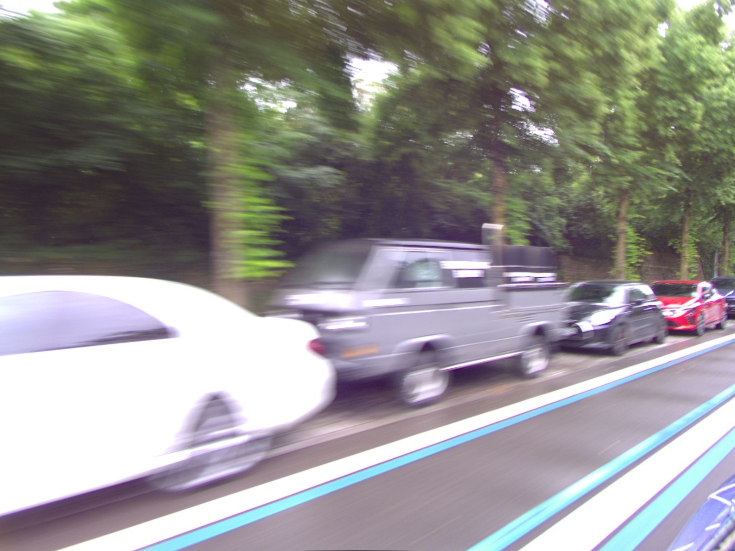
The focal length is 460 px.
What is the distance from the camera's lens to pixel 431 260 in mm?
5782

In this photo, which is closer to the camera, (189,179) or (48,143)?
(48,143)

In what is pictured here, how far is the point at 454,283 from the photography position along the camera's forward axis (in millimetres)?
5734

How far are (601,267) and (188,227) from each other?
82.5ft

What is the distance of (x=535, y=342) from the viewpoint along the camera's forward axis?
6808 millimetres

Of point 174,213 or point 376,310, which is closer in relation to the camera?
point 376,310

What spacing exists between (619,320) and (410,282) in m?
5.26

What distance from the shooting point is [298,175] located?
41.0 ft

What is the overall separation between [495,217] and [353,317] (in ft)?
28.4

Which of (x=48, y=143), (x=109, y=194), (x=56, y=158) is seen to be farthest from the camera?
(x=109, y=194)

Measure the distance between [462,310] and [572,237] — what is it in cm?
2491

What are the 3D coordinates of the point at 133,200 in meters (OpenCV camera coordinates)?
(-6.43, -1.98, 12.42)

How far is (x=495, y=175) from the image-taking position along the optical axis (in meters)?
12.4

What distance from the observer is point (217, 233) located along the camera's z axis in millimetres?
14195

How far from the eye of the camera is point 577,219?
25.4 metres

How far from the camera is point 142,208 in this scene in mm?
12058

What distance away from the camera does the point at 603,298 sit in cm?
1087

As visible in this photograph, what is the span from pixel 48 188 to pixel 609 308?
1413 centimetres

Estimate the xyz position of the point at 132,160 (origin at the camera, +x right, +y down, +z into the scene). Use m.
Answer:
(-6.31, -2.98, 12.07)

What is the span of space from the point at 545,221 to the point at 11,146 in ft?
70.9

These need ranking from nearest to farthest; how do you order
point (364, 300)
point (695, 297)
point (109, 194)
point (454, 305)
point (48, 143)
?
point (364, 300) → point (454, 305) → point (48, 143) → point (695, 297) → point (109, 194)

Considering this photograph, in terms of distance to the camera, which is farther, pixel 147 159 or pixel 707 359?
pixel 147 159

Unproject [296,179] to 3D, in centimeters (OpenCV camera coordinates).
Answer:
(-200, -261, 1289)
